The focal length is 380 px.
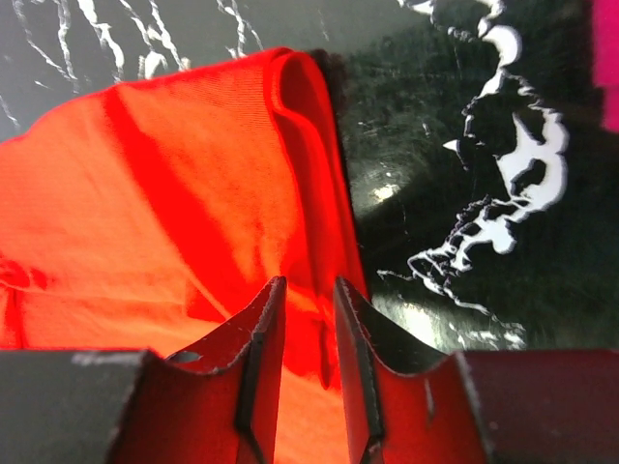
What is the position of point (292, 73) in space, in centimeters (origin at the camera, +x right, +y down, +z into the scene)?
(-0.7, -5.1, 12.0)

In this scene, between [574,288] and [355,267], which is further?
[355,267]

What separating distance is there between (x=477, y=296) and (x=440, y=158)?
0.157ft

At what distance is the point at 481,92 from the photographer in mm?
104

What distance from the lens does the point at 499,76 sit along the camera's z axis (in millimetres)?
100

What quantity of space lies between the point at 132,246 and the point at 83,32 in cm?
11.3

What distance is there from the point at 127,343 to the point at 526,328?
0.262m

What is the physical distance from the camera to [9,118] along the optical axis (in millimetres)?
251

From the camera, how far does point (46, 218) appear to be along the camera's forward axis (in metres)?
0.264

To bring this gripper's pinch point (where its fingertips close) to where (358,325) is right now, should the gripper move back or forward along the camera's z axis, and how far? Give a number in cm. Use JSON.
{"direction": "back", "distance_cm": 5.3}

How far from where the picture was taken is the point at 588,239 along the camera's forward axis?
0.337 feet

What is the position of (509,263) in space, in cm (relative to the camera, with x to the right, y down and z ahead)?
(6.1, 0.8, 11.6)

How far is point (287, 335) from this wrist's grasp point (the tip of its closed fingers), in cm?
2.7

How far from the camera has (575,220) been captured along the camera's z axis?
103mm

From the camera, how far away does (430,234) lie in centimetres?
12.7

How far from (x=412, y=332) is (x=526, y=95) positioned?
0.292 feet

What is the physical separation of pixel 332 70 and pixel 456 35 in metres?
0.039

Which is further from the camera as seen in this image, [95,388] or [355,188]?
[355,188]

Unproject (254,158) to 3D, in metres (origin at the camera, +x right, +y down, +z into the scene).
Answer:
(-0.022, -0.029, 0.140)

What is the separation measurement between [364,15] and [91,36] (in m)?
0.141

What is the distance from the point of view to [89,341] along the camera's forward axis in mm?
313

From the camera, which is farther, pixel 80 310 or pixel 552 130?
pixel 80 310

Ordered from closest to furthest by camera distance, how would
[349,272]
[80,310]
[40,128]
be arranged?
[349,272], [40,128], [80,310]

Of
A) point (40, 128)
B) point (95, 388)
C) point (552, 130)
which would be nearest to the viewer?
point (95, 388)

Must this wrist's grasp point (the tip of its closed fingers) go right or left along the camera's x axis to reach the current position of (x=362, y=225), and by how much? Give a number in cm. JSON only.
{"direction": "right", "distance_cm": 2.0}

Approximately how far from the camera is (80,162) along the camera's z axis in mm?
212

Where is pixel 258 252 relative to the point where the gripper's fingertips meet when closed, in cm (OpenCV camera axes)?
(-2.2, -1.2, 1.5)
